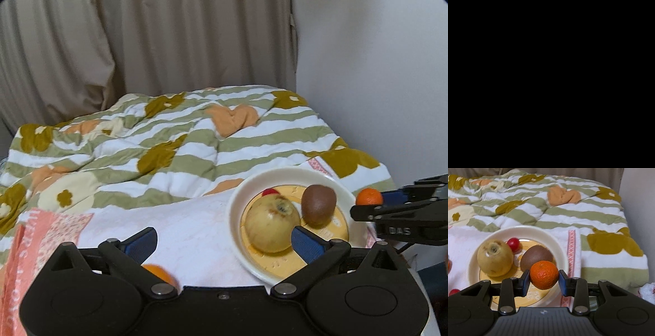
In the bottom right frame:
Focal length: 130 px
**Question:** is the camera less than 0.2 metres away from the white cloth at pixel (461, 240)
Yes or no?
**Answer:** no

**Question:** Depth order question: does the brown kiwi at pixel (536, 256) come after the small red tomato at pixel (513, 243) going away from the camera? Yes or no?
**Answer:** no

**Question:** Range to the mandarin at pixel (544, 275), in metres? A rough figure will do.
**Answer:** 0.13 metres

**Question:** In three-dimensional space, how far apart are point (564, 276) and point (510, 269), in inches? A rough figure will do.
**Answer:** 6 inches

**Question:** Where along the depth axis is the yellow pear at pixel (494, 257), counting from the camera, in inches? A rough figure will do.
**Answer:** 8 inches

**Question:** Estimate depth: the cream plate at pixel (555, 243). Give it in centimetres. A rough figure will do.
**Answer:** 26 centimetres

